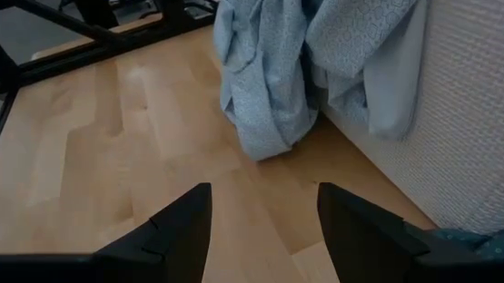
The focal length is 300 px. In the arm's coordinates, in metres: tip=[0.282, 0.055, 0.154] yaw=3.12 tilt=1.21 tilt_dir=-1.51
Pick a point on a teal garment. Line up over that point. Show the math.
Teal garment: at (499, 246)
Where the gripper would land: below the picture
Gap right in the picture ≈ 0.141 m
Gap up in the picture ≈ 0.031 m
Picture right, in the arm's axes = (cos(yaw), sin(yaw)) = (cos(3.12), sin(3.12)) = (-1.000, 0.022)
Picture up, in the arm's axes = (-sin(yaw), cos(yaw)) = (-0.022, -1.000)
Move = gap right × picture right + gap up × picture up = 0.141 × (-1.000, 0.022) + 0.031 × (-0.022, -1.000) = (-0.142, -0.028) m
Target = tip + move = (0.282, 0.055) + (-0.142, -0.028) = (0.140, 0.027) m
Length of the move = √((-0.142)² + (-0.028)²) = 0.145 m
Lined up to begin with (within 0.02 m)? 0.145 ≥ 0.02, so no
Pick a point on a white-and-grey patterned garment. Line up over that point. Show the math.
White-and-grey patterned garment: at (340, 15)
Where the gripper would land: below the picture
Gap right in the picture ≈ 0.061 m
Gap up in the picture ≈ 0.135 m
Picture right, in the arm's axes = (cos(yaw), sin(yaw)) = (cos(3.12), sin(3.12)) = (-1.000, 0.022)
Picture up, in the arm's axes = (-sin(yaw), cos(yaw)) = (-0.022, -1.000)
Move = gap right × picture right + gap up × picture up = 0.061 × (-1.000, 0.022) + 0.135 × (-0.022, -1.000) = (-0.064, -0.134) m
Target = tip + move = (0.282, 0.055) + (-0.064, -0.134) = (0.218, -0.079) m
Length of the move = √((-0.064)² + (-0.134)²) = 0.148 m
Lined up to begin with (within 0.02 m)? 0.148 ≥ 0.02, so no
